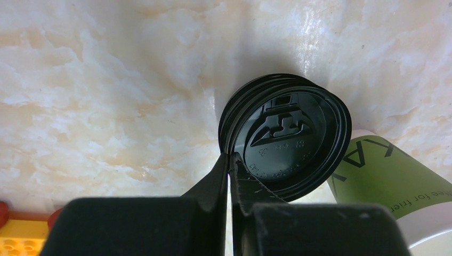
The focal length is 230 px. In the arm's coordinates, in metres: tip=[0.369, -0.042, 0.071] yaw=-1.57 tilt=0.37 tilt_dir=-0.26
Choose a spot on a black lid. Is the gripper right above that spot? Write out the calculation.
Black lid: at (286, 120)
Spot straight below the gripper: (227, 144)
Gap right in the image: about 0.042 m
Gap up in the image: about 0.016 m
Image right, in the arm's axes = (cos(yaw), sin(yaw)) = (cos(-1.57), sin(-1.57)) = (0.001, -1.000)
Image up, in the arm's axes = (-sin(yaw), cos(yaw)) = (1.000, 0.001)
Move = gap right * image right + gap up * image up = 0.042 * (0.001, -1.000) + 0.016 * (1.000, 0.001) = (0.016, -0.042) m
New position = tip + move = (0.369, -0.042) + (0.016, -0.042) = (0.385, -0.084) m
Distance to move = sqrt(0.016^2 + (-0.042)^2) = 0.045 m
Lined up (within 0.02 m)? 0.045 >= 0.02, so no
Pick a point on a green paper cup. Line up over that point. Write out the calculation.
Green paper cup: at (379, 176)
Spot straight below the gripper: (227, 144)
Gap right in the image: about 0.108 m
Gap up in the image: about -0.020 m
Image right, in the arm's axes = (cos(yaw), sin(yaw)) = (cos(-1.57), sin(-1.57)) = (0.001, -1.000)
Image up, in the arm's axes = (-sin(yaw), cos(yaw)) = (1.000, 0.001)
Move = gap right * image right + gap up * image up = 0.108 * (0.001, -1.000) + (-0.020) * (1.000, 0.001) = (-0.020, -0.108) m
New position = tip + move = (0.369, -0.042) + (-0.020, -0.108) = (0.349, -0.150) m
Distance to move = sqrt((-0.020)^2 + (-0.108)^2) = 0.110 m
Lined up before the move (within 0.02 m)? 0.110 >= 0.02, so no
